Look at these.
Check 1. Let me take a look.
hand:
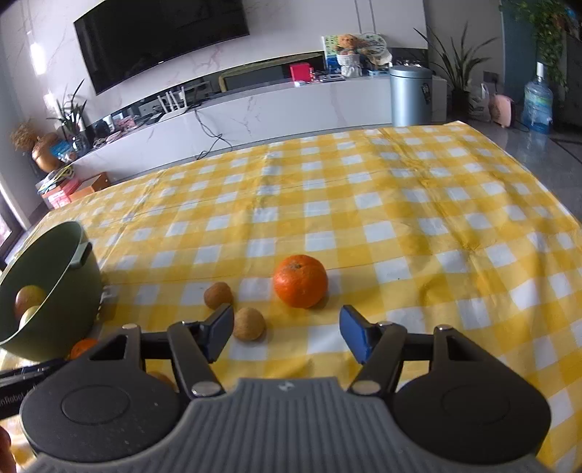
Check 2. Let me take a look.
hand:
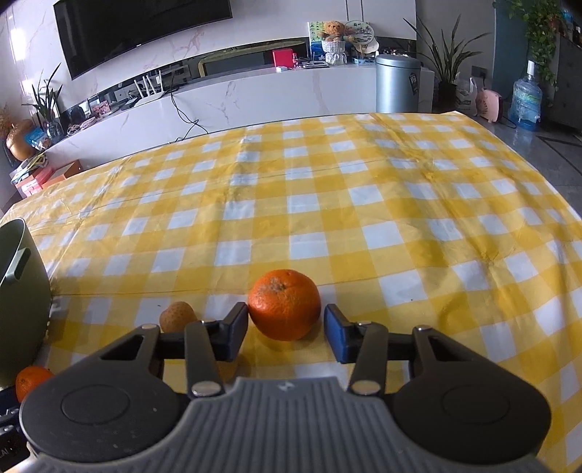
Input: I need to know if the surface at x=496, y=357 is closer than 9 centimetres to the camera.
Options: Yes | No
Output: No
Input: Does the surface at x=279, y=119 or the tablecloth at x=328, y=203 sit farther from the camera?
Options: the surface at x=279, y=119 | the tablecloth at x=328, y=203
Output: the surface at x=279, y=119
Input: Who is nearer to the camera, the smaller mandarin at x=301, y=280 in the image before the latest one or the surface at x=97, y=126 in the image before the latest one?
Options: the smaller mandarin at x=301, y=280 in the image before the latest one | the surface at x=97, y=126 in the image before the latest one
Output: the smaller mandarin at x=301, y=280 in the image before the latest one
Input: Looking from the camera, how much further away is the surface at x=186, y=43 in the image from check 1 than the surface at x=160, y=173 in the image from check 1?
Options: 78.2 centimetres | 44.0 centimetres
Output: 78.2 centimetres
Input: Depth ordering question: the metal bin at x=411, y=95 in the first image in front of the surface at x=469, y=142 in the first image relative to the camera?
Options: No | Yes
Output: No
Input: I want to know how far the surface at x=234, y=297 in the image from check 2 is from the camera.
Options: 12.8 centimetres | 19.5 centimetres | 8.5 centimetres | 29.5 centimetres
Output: 19.5 centimetres
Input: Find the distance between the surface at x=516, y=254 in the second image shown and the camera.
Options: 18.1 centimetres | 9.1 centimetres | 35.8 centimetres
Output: 18.1 centimetres
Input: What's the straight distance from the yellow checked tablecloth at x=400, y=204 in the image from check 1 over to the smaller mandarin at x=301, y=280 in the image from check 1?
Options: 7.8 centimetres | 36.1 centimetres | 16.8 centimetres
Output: 16.8 centimetres
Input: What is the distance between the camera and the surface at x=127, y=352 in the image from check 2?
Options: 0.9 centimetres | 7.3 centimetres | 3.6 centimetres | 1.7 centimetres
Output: 7.3 centimetres
